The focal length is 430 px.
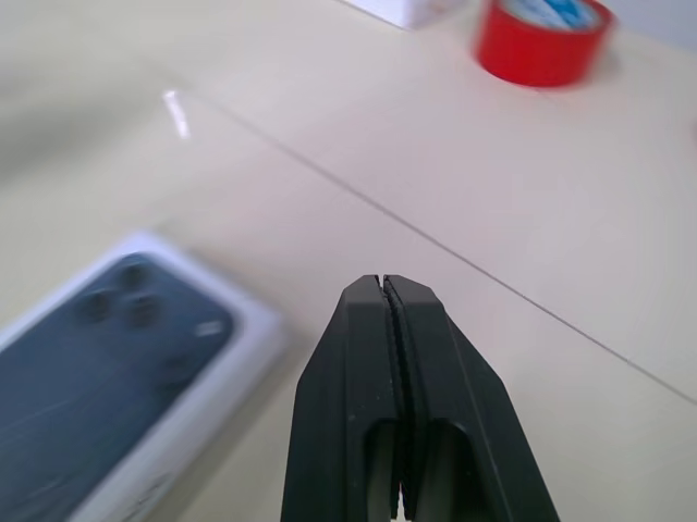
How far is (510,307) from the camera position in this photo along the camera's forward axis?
230 mm

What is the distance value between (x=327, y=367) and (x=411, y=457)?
0.059 feet

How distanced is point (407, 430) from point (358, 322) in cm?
1.9

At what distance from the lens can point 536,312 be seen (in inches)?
9.01

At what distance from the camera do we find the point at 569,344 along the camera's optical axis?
8.55 inches

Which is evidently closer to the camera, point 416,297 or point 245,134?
point 416,297

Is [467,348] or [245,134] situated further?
[245,134]

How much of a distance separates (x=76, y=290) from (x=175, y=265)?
0.042 meters

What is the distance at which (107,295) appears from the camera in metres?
0.180

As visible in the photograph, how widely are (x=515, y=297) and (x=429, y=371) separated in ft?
0.622

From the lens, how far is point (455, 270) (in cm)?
24.6

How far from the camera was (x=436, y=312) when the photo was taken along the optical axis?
75 millimetres

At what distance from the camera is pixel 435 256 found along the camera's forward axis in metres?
0.252

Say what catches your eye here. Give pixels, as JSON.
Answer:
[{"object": "lid", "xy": [110, 359]}]

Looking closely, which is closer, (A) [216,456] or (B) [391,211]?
(A) [216,456]

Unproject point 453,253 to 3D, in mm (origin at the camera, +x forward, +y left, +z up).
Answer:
(256, -66, 4)

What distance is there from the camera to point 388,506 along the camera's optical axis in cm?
6.2

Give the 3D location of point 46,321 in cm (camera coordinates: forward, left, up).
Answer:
(17.3, 12.1, -2.5)
